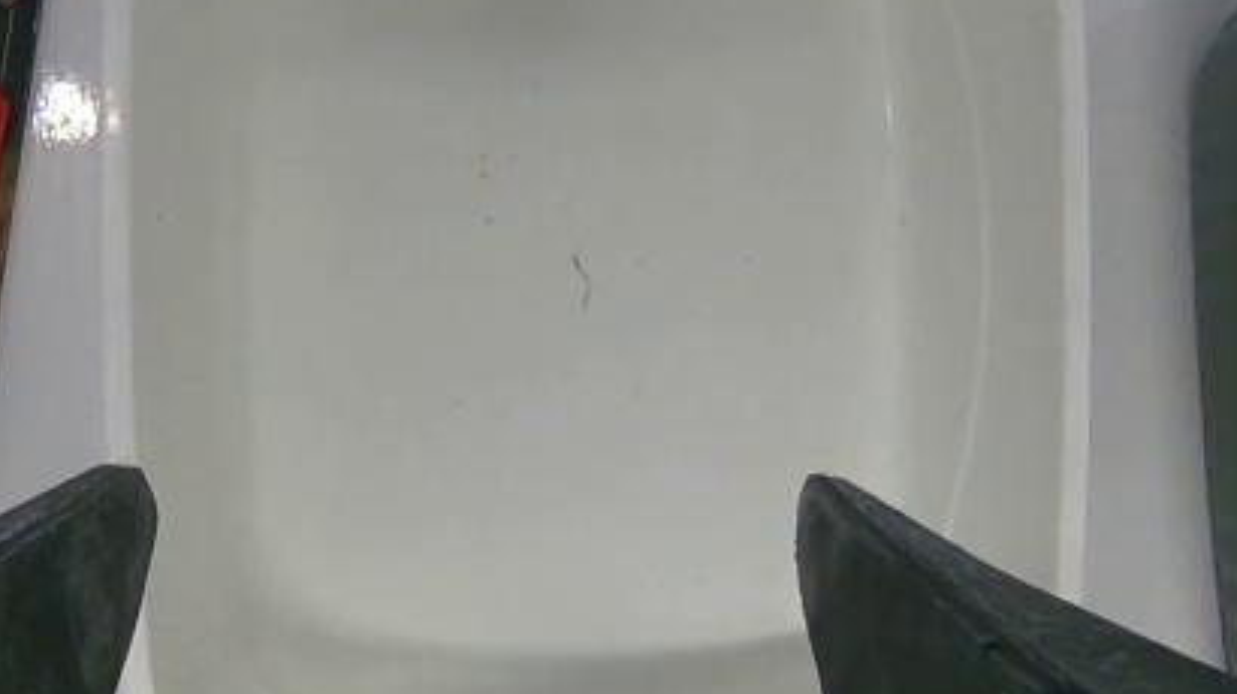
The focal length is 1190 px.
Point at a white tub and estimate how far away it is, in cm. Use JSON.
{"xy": [161, 76], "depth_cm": 34.1}
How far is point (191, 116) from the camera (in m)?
0.384
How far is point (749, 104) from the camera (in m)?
0.411
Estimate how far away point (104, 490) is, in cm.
13.5
